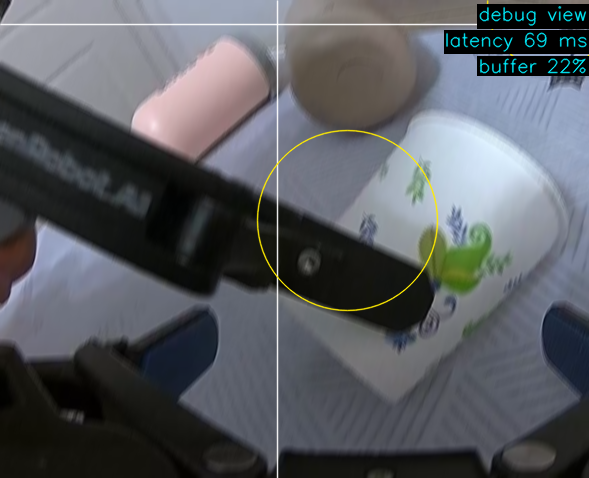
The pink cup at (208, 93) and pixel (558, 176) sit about 251 millimeters from each other.
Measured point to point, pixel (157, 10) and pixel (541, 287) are 1536 millimeters apart.
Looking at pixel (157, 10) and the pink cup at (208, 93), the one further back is pixel (157, 10).
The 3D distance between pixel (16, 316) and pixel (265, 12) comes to 1111 millimeters.
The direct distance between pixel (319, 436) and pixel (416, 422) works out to 35 millimeters.
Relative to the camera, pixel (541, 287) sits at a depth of 166 millimeters.
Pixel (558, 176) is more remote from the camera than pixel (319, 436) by 27 millimeters.
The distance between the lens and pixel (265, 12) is 1239 millimeters.
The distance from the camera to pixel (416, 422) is 156 millimeters.
